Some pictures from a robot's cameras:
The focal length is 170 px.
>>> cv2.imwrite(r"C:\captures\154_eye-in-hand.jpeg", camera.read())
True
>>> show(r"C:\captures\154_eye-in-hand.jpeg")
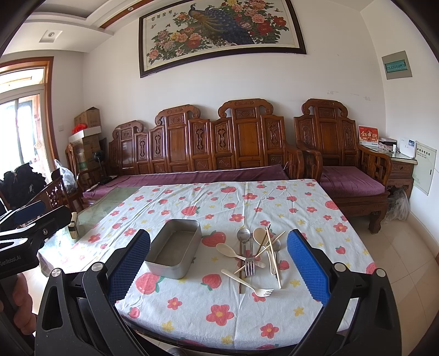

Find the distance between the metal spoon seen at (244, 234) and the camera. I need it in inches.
20.2 in.

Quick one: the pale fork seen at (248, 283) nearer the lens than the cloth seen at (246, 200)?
Yes.

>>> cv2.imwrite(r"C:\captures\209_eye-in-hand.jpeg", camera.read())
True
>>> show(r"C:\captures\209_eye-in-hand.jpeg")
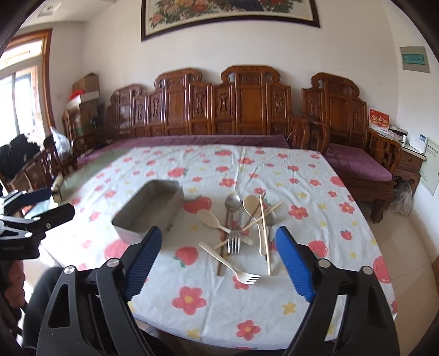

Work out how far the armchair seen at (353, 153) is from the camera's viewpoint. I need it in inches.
39.0 in.

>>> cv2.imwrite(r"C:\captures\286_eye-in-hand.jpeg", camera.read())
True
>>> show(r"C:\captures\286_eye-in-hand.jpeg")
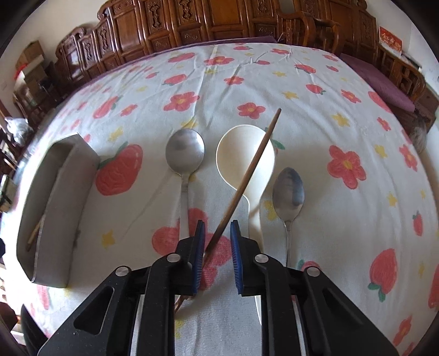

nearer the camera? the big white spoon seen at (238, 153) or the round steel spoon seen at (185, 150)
The big white spoon.

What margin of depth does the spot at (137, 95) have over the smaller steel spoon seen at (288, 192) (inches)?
6.0 in.

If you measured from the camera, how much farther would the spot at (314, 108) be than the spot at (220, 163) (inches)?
2.0 in.

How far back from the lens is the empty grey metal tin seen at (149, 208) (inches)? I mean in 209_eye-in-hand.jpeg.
17.9 in.

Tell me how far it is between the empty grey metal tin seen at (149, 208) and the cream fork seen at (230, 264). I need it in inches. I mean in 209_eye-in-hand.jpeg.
11.2 in.

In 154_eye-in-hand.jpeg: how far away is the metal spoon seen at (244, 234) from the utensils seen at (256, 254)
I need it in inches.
3.5 in.

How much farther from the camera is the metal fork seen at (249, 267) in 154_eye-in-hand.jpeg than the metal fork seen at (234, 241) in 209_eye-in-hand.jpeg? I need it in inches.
2.2 in.

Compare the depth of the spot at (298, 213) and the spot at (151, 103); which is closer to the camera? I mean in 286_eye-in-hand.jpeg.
The spot at (298, 213).

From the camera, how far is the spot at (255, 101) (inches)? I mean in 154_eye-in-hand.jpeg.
55.3 in.

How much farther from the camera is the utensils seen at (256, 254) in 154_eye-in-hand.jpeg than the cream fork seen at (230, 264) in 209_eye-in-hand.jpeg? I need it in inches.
5.3 in.

